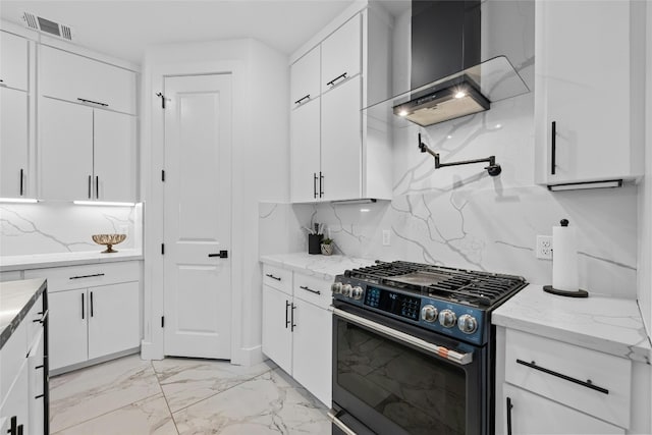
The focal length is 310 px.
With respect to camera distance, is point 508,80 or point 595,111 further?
point 508,80

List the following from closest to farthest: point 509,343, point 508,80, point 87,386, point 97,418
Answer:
point 509,343 → point 508,80 → point 97,418 → point 87,386

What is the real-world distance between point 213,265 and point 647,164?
263 centimetres

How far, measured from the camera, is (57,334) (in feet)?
7.75

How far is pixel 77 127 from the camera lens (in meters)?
2.70

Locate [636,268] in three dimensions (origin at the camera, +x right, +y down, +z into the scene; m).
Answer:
(1.31, 0.21, 1.31)

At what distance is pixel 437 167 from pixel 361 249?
0.90 meters

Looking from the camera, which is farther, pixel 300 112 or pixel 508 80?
pixel 300 112

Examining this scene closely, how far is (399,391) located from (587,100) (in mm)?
1397

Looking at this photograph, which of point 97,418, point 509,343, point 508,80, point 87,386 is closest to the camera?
point 509,343

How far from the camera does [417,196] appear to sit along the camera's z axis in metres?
2.10

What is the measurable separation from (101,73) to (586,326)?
12.4ft

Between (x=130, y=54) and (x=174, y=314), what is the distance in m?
2.38

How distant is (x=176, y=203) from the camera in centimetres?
265

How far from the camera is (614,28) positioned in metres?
1.12

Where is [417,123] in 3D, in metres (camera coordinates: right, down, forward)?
(0.60, -0.61, 2.04)

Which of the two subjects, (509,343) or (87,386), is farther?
(87,386)

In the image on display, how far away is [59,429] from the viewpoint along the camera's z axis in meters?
1.79

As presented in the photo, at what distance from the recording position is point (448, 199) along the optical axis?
194cm

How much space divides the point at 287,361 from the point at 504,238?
1641 millimetres

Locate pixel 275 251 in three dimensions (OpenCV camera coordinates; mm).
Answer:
(-443, 295, 2729)

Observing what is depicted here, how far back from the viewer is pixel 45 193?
256 cm

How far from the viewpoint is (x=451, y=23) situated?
1603 mm
